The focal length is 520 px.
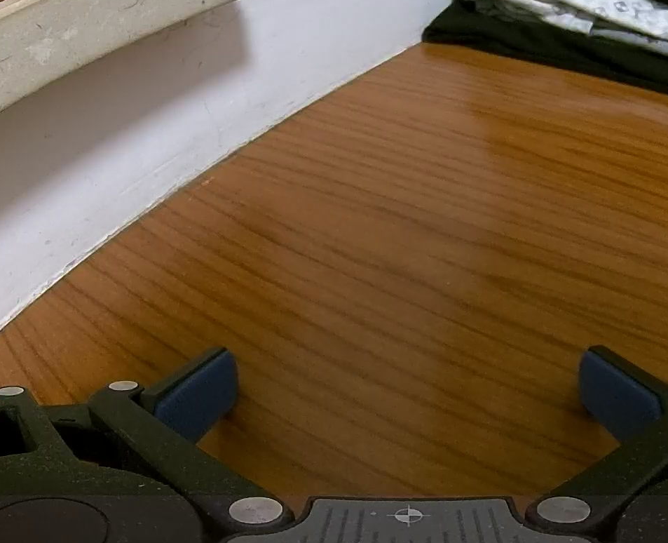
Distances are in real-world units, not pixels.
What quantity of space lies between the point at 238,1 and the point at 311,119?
0.266ft

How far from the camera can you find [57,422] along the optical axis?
0.09 metres

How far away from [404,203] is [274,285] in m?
0.07

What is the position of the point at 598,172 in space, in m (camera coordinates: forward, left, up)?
(0.227, -0.126, 0.047)

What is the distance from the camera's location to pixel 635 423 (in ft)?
0.33

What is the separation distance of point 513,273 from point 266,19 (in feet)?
0.57

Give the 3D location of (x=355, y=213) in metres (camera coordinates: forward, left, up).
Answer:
(0.220, -0.009, 0.024)

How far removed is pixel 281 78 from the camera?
0.27 metres

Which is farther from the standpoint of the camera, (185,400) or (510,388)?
(510,388)

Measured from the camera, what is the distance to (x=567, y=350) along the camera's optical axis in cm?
15.7

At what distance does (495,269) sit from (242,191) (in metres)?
0.12

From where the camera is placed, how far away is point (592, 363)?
0.12 meters

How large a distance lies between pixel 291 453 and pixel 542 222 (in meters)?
0.14

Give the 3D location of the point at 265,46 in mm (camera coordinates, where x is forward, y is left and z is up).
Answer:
(251, 37, 113)

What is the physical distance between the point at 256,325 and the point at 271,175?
9.1 centimetres

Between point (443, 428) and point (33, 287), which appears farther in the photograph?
point (33, 287)

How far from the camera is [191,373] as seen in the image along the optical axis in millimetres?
122

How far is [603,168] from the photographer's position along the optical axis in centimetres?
23.0

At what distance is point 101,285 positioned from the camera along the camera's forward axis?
0.645ft

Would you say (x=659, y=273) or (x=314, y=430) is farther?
(x=659, y=273)

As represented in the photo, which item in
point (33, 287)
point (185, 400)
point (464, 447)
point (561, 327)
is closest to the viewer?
point (185, 400)

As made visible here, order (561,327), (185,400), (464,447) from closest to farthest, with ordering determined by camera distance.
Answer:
(185,400), (464,447), (561,327)

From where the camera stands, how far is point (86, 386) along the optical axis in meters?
0.16
